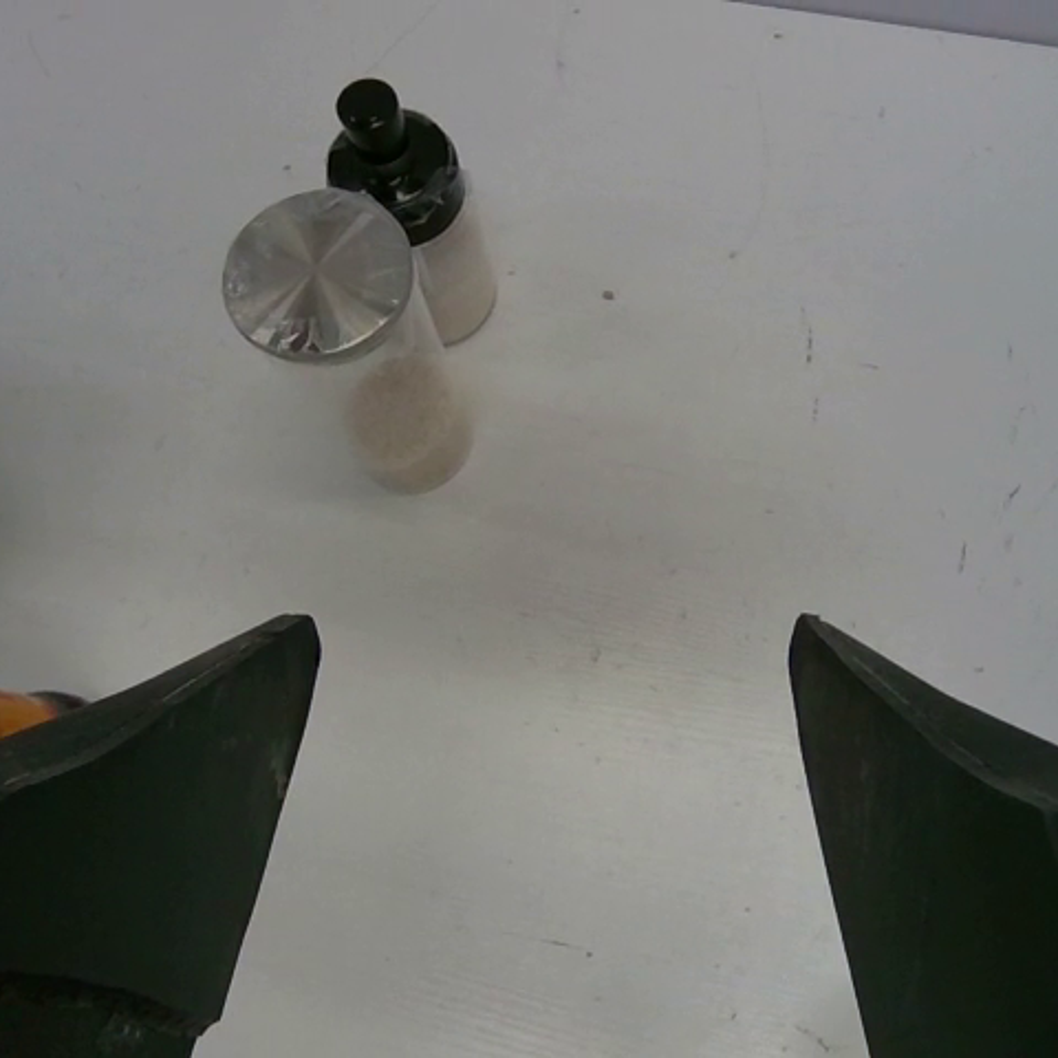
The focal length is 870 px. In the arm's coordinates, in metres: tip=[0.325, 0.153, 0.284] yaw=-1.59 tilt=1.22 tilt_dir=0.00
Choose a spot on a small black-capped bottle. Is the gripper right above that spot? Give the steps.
Small black-capped bottle: at (393, 155)
Where the gripper would land: (603, 763)
Offset right in the image ≈ -0.085 m
Offset up in the image ≈ 0.234 m
Image right, in the arm's axes = (cos(yaw), sin(yaw)) = (cos(-1.59), sin(-1.59)) = (-0.019, -1.000)
Image up, in the arm's axes = (-sin(yaw), cos(yaw)) = (1.000, -0.019)
Move = offset right × image right + offset up × image up = -0.085 × (-0.019, -1.000) + 0.234 × (1.000, -0.019) = (0.236, 0.081) m
Goal = tip + move = (0.325, 0.153) + (0.236, 0.081) = (0.561, 0.234) m
Distance to move = √(0.236² + 0.081²) = 0.250 m
Lined up (within 0.02 m)? 0.250 ≥ 0.02, so no
